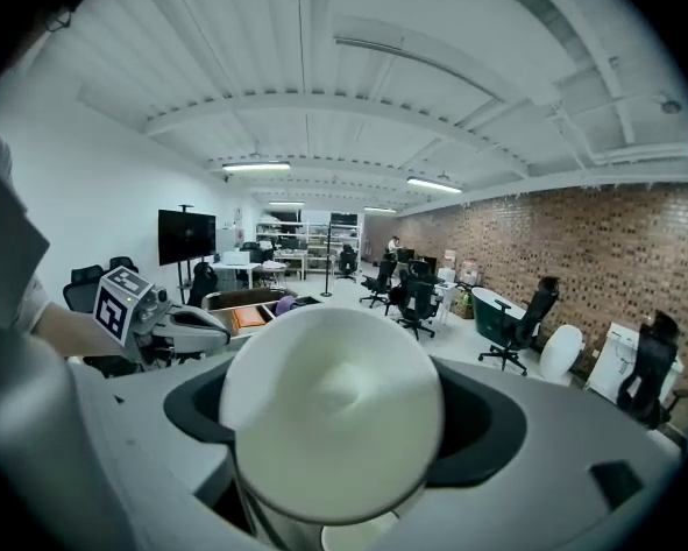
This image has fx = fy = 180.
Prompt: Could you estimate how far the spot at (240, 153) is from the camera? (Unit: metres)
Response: Maybe 2.55 m.

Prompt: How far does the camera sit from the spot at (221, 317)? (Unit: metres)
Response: I'd estimate 0.54 m.

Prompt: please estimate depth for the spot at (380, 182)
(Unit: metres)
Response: Estimated at 3.99 m.

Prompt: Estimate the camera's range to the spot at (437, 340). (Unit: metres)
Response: Depth: 2.40 m.

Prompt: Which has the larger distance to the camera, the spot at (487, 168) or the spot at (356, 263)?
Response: The spot at (356, 263) is further away.

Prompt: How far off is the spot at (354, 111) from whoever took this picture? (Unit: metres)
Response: It's about 1.41 m away.

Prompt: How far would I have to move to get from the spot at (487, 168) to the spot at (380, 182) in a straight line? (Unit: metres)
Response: approx 2.39 m

